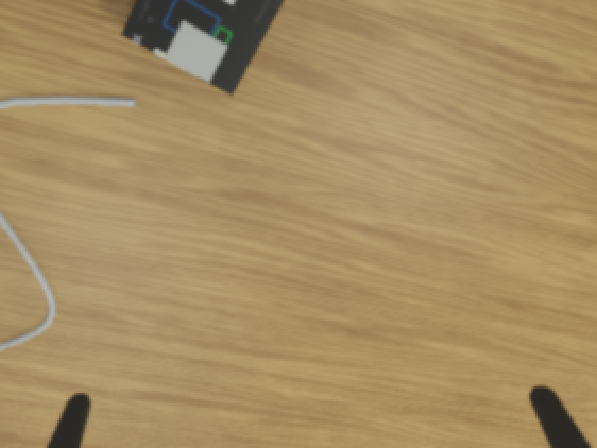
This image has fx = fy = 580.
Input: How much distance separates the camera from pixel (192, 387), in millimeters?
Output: roughly 391mm
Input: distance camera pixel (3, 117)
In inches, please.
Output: roughly 11.5in
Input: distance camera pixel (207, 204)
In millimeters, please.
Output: roughly 332mm
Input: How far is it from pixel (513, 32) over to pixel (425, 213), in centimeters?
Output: roughly 10.7cm
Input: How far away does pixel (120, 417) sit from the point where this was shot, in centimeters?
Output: roughly 39.2cm
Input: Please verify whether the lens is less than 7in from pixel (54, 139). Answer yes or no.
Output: no
